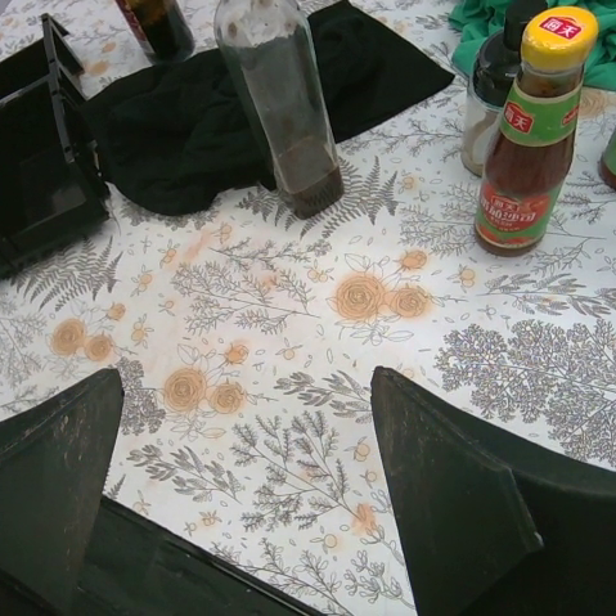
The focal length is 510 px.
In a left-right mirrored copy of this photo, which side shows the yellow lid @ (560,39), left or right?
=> Left
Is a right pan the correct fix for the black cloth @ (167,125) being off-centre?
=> No
